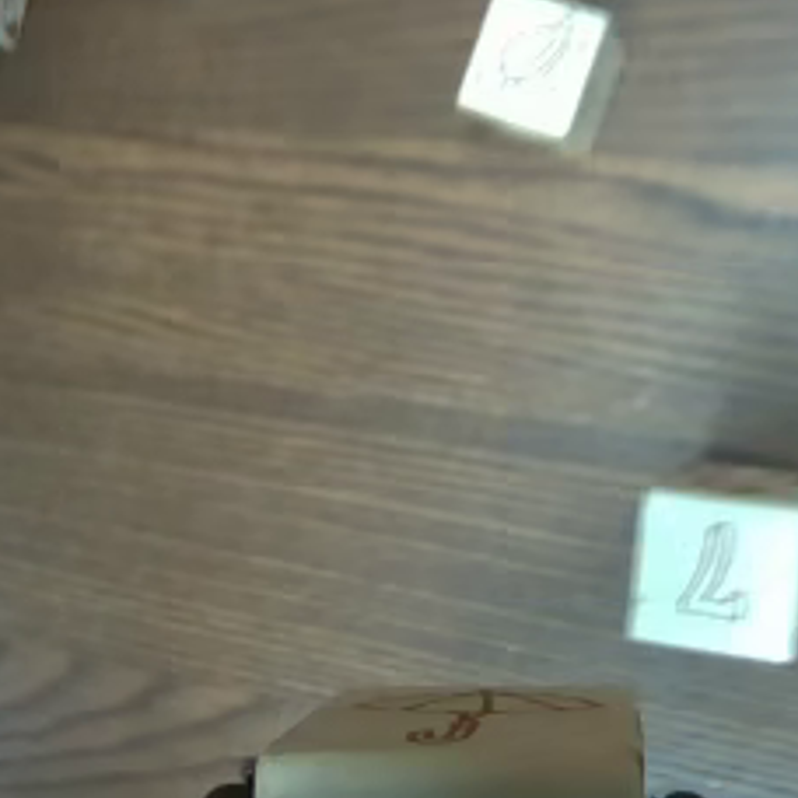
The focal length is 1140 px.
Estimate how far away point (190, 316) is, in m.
0.339
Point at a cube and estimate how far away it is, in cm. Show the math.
Location: (544, 75)
Endpoints: (522, 134), (567, 1)
Size in the image = √((567 − 522)² + (134 − 1)²) = 140 px
True size ≈ 3.3 cm
Distance from the camera = focal length × true size ÷ size in the image = 1140 × 3.3 ÷ 140 = 26.9 cm
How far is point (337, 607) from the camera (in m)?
0.329
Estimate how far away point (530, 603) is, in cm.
31.3
